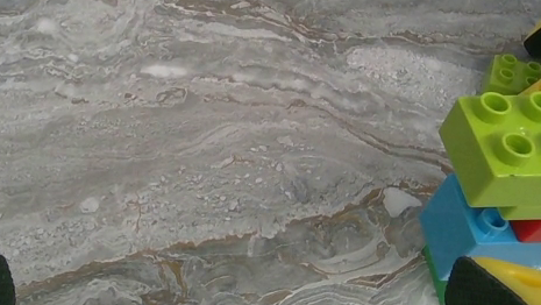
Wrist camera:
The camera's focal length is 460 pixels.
**Question:** In gripper-forward terms, how far away is the lime lego brick seen at (509,76) from the tips (centimeters)?
**Answer:** 21.9 cm

**Question:** How far forward until the jaws are level with the long lime-green brick seen at (515,154) (centimeters)?
**Answer:** 4.5 cm

**Question:** My fingers vs the lime lego brick seen at (509,76): how far apart, left to right (centimeters)?
**Answer:** Right 19.0 cm

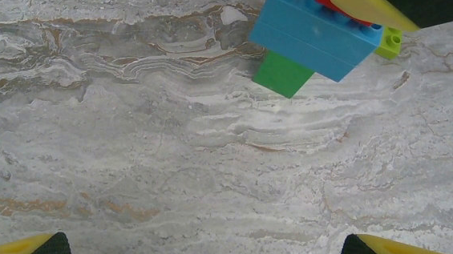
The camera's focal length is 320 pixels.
**Question:** In gripper-forward terms, how far away is the light blue brick seen at (291,10) from the tips (centimeters)?
**Answer:** 10.8 cm

**Question:** How far forward until the jaws are level with the green brick seen at (279,74) (centimeters)?
**Answer:** 14.4 cm

**Question:** My fingers vs the light blue brick seen at (291,10): how far apart, left to right (centimeters)?
**Answer:** Right 4.5 cm

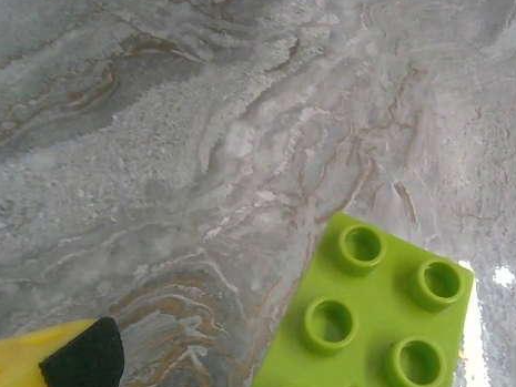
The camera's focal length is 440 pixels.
**Question:** My fingers vs the lime lego brick seen at (357,368): how far apart, left to right (centimeters)?
**Answer:** Right 0.5 cm

